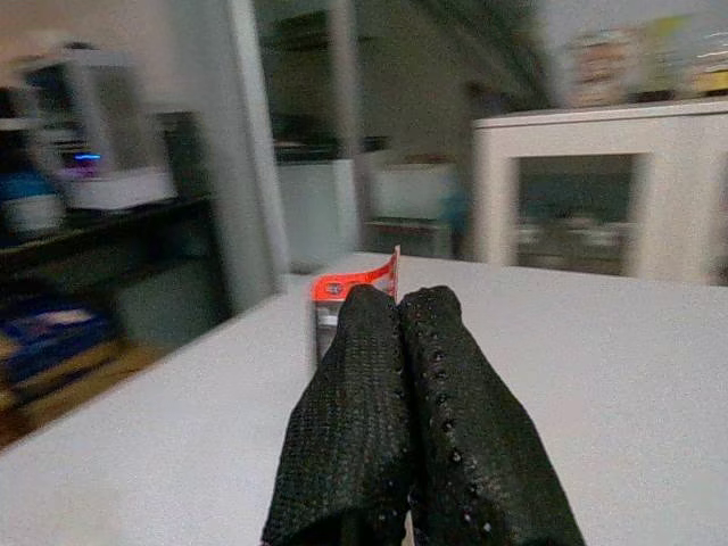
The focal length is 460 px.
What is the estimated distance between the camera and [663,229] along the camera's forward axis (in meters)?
0.89

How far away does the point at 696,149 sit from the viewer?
835 mm

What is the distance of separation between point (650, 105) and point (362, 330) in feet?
3.29

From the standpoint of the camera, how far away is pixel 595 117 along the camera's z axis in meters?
0.88

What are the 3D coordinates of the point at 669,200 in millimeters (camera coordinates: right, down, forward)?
(584, -128, 875)

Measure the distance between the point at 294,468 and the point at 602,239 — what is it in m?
1.04

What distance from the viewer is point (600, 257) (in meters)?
0.98

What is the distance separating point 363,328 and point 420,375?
0.01 m

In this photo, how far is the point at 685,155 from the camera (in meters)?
0.84

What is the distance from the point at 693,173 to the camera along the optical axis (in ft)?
2.77

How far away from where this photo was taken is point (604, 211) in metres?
0.95

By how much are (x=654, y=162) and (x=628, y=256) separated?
19.4 cm

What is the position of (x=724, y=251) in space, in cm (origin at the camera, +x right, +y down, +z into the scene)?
(67.0, -2.9, 85.3)

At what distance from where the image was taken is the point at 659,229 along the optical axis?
0.90 m

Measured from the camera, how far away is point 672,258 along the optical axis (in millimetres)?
900

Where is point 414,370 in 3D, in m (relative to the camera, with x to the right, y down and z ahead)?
(0.008, 0.016, 0.072)

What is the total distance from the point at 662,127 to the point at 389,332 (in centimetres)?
98.5

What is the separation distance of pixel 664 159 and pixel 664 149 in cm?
1.9
